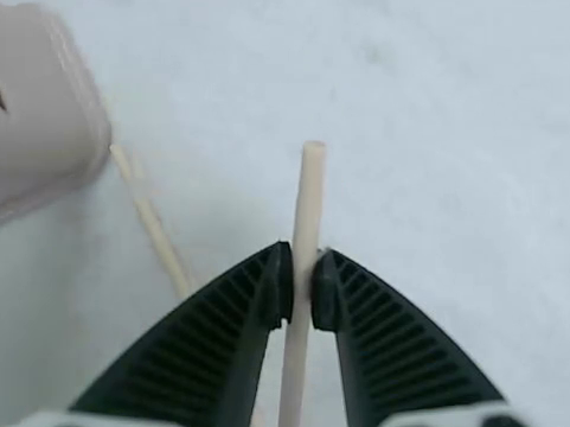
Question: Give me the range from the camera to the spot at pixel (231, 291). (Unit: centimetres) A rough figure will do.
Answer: Approximately 12cm.

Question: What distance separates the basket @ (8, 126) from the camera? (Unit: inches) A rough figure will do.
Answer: Approximately 7in.

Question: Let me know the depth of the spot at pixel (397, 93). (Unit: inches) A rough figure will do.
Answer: Approximately 7in.

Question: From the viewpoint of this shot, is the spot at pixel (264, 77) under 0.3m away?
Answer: Yes.

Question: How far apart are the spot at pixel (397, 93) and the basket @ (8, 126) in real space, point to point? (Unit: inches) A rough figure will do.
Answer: Approximately 5in.

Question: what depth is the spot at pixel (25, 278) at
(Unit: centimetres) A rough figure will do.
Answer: Approximately 23cm.

